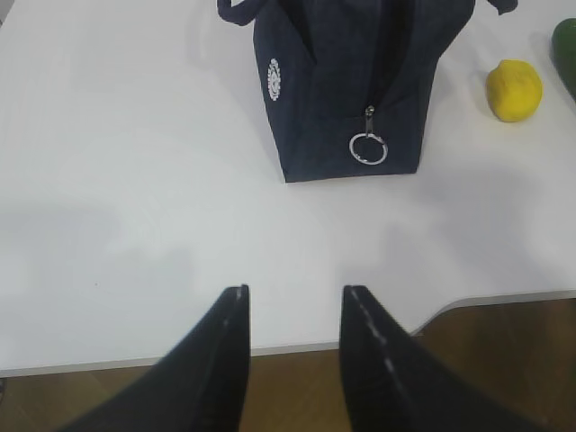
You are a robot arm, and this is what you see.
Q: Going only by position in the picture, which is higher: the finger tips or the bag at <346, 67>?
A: The bag at <346, 67>.
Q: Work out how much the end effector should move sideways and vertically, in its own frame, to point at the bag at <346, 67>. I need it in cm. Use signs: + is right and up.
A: [+3.7, +5.2]
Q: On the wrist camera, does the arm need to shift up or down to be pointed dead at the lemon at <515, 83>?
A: up
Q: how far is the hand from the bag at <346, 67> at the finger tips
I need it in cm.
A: 23.1
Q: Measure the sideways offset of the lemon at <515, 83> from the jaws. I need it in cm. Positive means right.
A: +21.4
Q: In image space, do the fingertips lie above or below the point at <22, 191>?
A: Below.
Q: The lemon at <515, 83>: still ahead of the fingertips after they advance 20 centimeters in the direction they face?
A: Yes.
